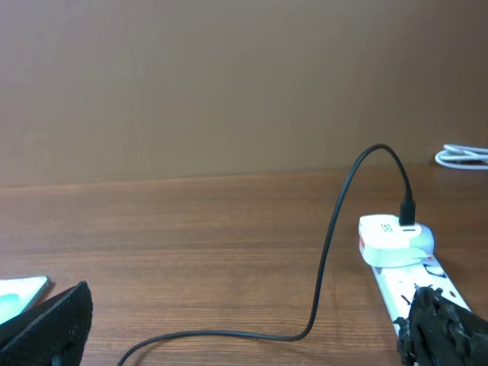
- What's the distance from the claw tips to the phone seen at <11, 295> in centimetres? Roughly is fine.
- Roughly 38 cm.
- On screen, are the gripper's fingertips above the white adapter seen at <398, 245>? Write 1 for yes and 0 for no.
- 0.
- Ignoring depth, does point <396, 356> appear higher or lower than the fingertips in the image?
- Lower.
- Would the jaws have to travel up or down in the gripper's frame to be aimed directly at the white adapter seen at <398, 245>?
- Down.
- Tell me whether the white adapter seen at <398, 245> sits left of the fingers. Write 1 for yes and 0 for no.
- 0
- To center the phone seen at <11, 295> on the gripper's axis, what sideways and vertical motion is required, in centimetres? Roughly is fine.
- Left by 27 cm and down by 19 cm.
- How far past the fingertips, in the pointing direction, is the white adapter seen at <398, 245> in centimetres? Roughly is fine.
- Roughly 20 cm.
